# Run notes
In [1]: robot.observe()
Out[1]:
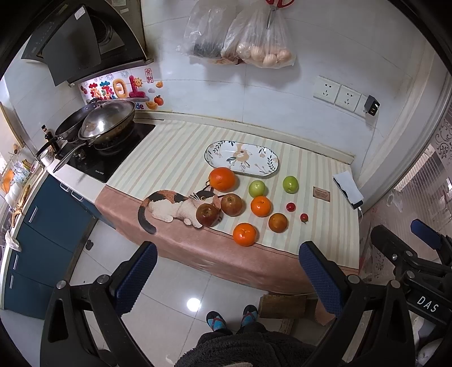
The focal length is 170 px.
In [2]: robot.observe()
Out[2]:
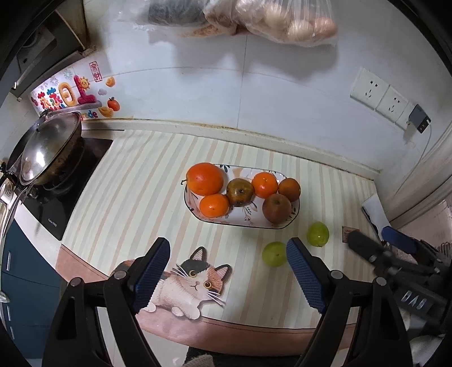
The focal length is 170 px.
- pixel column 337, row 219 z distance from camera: 40.7 centimeters
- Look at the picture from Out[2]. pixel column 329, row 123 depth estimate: 38.7 centimeters
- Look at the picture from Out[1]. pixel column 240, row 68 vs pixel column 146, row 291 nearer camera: pixel column 240, row 68
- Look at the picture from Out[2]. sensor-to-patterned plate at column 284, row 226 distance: 36.7 centimeters
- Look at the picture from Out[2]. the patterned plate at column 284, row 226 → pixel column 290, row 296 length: 16.3 centimeters
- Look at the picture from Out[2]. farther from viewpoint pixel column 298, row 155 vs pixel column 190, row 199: pixel column 298, row 155
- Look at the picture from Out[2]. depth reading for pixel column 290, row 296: 31.0 centimeters
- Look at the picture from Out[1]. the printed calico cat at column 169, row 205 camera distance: 54.0 centimeters
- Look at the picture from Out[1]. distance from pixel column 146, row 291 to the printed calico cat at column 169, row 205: 90.9 centimeters
